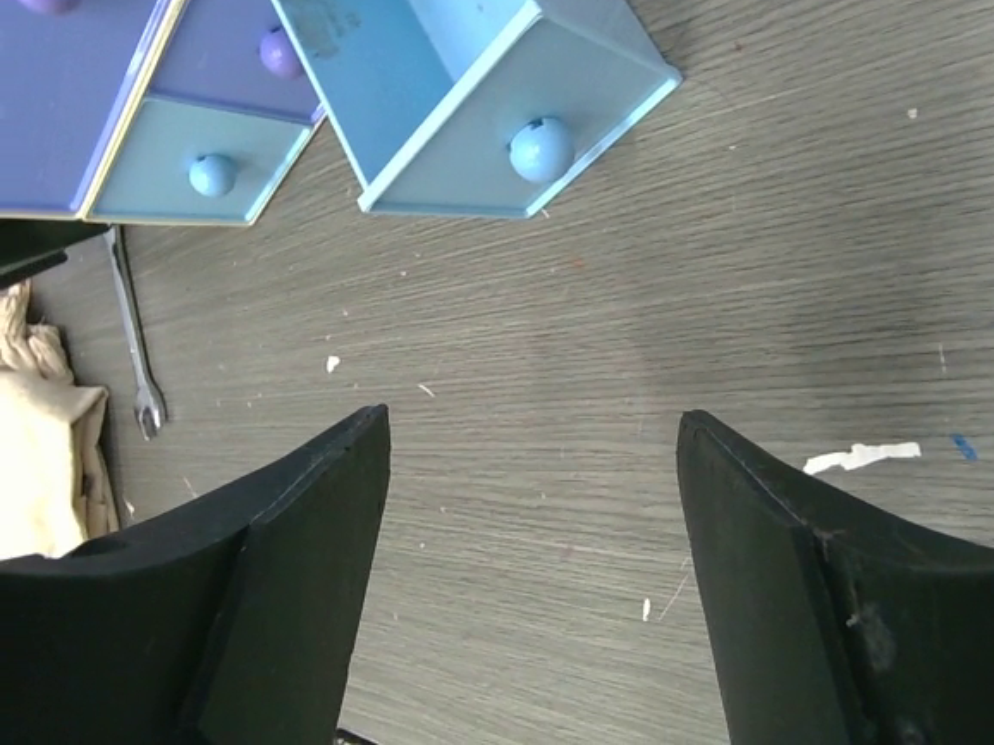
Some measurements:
the round knob located at (540, 152) width (centimetres) ... 1.8
3D dist the purple drawer located at (66, 64) to the round knob located at (540, 152) (centimetres) ... 17.4
